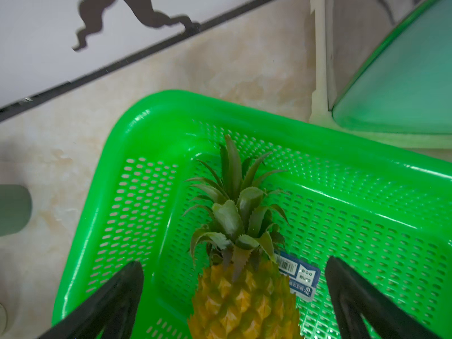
Prompt: Sideways distance, fingertips to the blue-and-white barcode label at x=298, y=275? Use centimetres. Leave out the unit. Count right as positive.
Response: 7.1

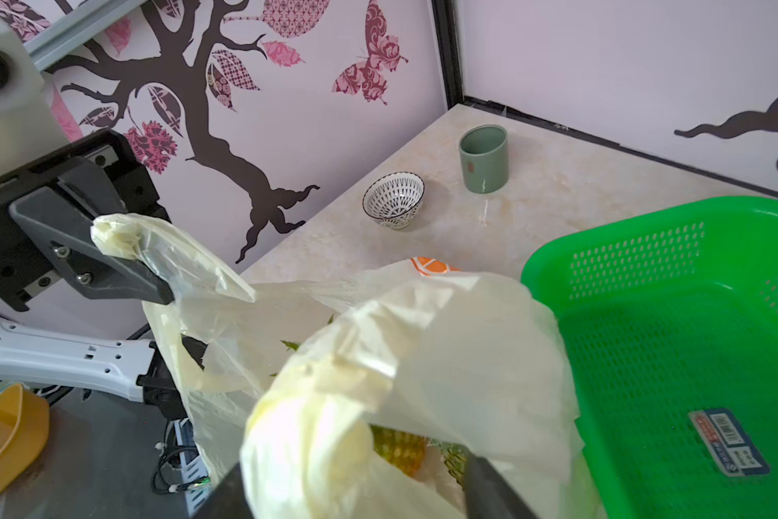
Prompt: Sideways distance, fingertips to the sticker label at x=728, y=450? Use centimetres. Leave out the unit. Count right as positive.
Response: 34.3

